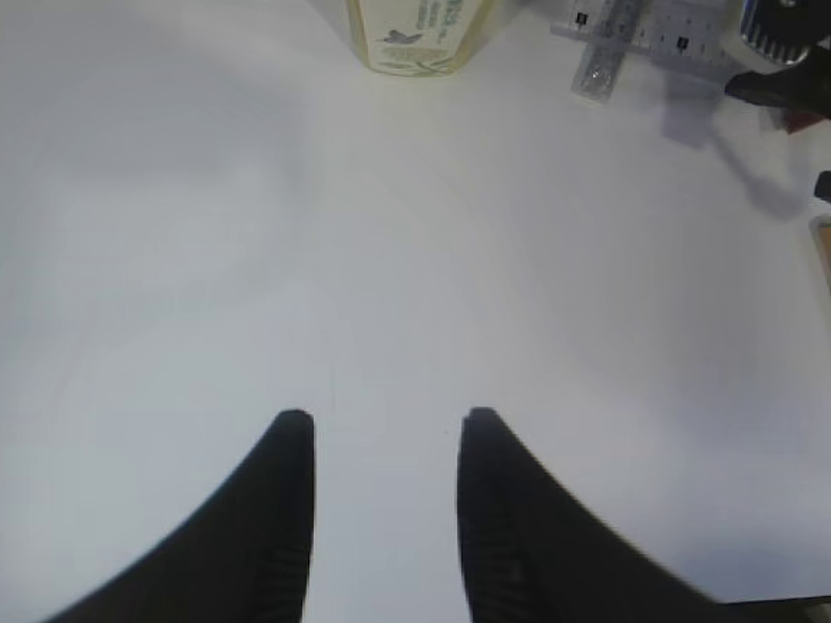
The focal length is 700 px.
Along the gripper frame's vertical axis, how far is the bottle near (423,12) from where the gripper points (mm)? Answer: up: 69
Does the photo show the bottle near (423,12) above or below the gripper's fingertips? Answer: above
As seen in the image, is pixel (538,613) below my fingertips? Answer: yes
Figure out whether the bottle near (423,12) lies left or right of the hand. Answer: right
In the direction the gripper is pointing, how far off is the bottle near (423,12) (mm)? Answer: 175
